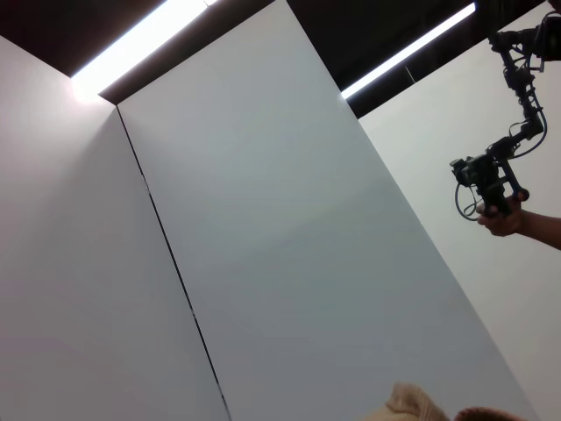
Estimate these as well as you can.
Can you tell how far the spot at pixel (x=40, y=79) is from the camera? About 0.95 m.
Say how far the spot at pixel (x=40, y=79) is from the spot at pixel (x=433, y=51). About 3.16 m.
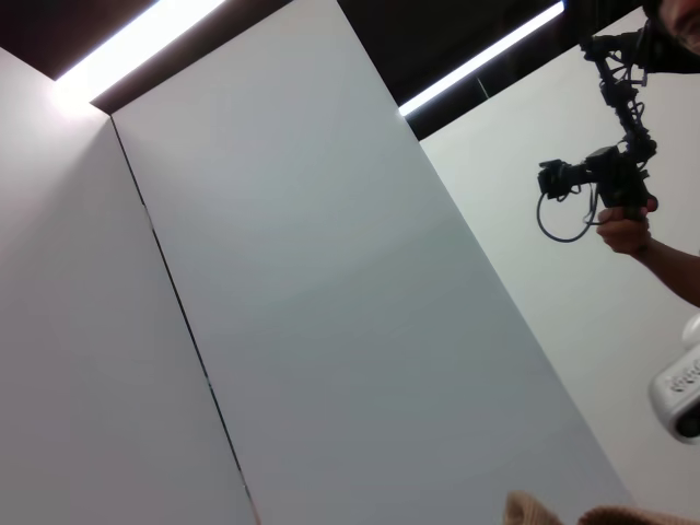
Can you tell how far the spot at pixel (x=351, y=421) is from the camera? About 0.85 m.
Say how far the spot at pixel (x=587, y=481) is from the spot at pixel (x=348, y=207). About 0.46 m.
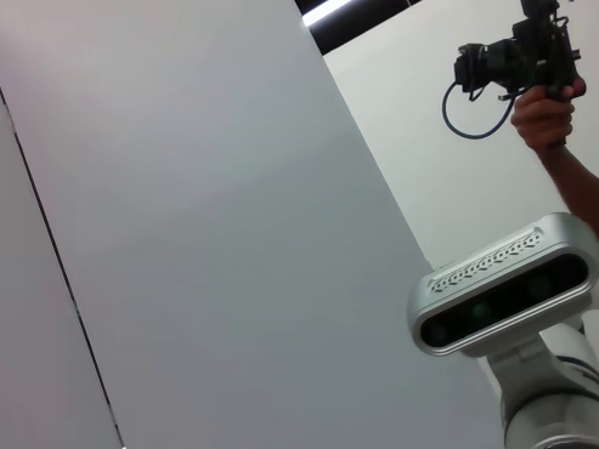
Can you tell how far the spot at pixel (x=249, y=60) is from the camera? About 0.95 m.
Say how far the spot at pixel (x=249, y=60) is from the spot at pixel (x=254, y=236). About 0.23 m.
